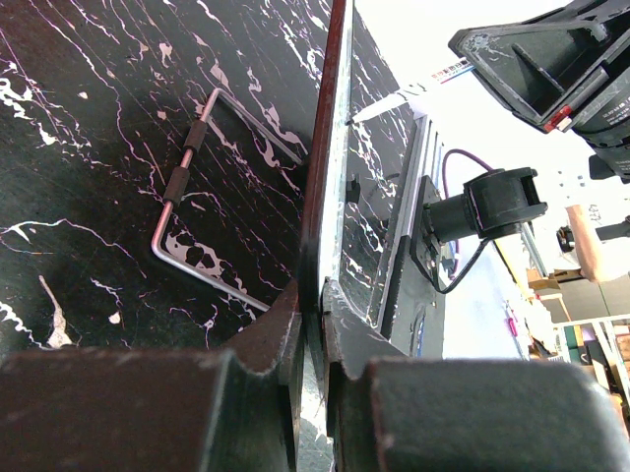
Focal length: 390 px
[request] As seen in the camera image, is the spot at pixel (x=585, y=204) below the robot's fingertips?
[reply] No.
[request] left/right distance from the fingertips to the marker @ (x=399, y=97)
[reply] Roughly 6.0 centimeters right for the marker @ (x=399, y=97).
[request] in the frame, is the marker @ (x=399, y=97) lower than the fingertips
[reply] No.
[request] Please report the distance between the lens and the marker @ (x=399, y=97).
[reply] 27.3 centimeters, roughly.
